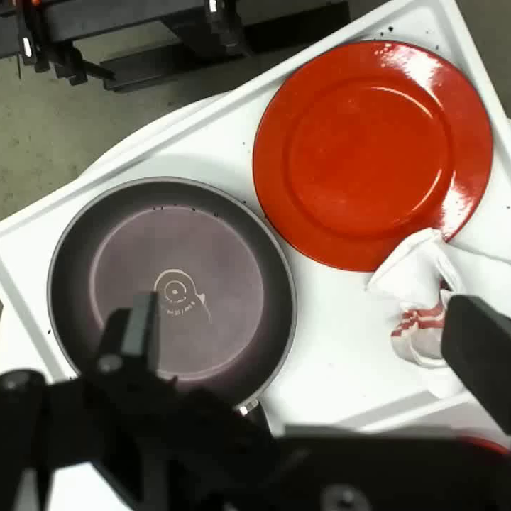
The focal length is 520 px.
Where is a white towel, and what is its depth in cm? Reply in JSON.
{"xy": [429, 272], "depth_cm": 56.3}
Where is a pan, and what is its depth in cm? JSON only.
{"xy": [164, 236], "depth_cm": 66.2}
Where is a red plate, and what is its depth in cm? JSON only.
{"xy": [372, 143], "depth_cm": 58.7}
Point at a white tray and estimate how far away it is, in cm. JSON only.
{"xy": [344, 384], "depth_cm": 67.0}
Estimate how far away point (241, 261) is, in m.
0.652
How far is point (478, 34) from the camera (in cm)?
121.5
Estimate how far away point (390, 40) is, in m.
0.564
